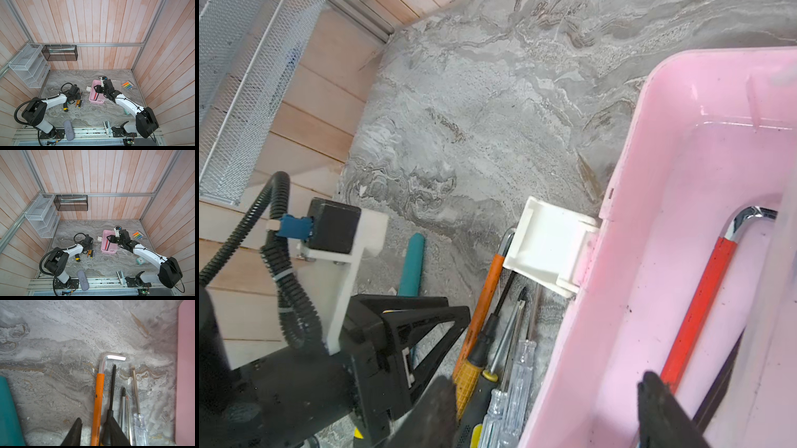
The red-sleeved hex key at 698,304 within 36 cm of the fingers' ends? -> Yes
